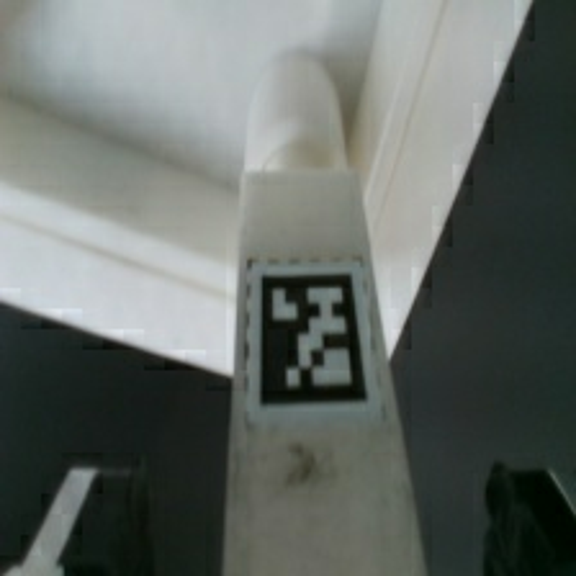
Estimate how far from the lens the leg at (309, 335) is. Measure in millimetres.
83
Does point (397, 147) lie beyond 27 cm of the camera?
no
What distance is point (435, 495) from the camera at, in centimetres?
23.7
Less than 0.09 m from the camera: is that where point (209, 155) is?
no
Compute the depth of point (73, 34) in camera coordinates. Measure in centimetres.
13.0
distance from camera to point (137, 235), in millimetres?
130
